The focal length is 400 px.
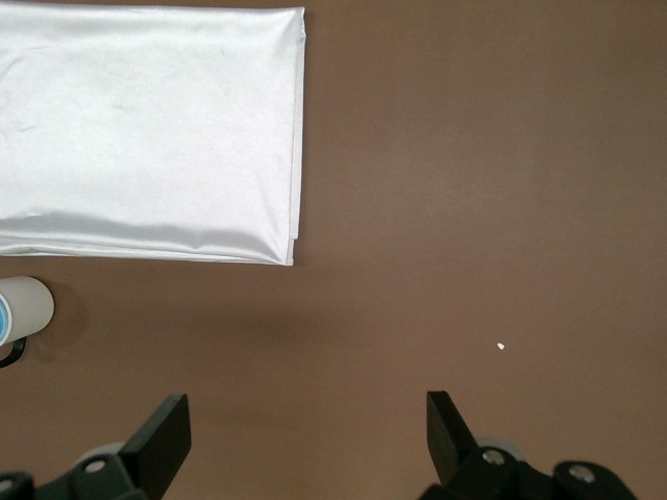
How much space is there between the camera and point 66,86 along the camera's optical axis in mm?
572

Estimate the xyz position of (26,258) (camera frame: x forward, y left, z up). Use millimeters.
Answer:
(595, 461, -11)

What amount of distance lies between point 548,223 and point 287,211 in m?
0.366

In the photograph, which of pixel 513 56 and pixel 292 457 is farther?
pixel 292 457

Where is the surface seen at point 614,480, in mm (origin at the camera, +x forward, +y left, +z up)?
(94, -66, -54)

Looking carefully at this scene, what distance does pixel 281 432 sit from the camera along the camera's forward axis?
0.600 m

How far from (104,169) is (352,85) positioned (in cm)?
37.4

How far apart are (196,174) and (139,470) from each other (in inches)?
20.11

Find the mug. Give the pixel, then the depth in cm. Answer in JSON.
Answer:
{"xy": [30, 306], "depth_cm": 54.6}

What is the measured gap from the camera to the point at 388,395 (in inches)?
23.19

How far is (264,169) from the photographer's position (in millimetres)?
565

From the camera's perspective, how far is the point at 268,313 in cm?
58.7

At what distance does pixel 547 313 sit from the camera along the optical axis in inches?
22.46

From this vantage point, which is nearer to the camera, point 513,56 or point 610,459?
point 513,56

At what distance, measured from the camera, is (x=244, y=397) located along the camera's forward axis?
59.8cm

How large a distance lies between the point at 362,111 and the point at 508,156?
21.2 cm

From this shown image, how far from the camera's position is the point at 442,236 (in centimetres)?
56.9
